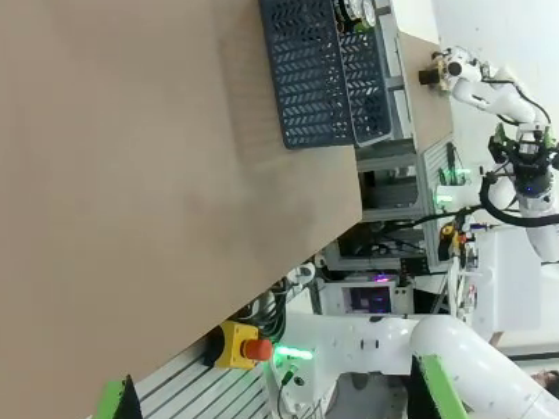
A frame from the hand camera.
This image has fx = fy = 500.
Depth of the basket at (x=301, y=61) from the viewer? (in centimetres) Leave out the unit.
75.0

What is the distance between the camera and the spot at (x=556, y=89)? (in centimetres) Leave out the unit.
346.4

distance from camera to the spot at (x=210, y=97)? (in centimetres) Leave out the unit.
64.3

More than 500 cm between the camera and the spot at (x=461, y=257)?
No.

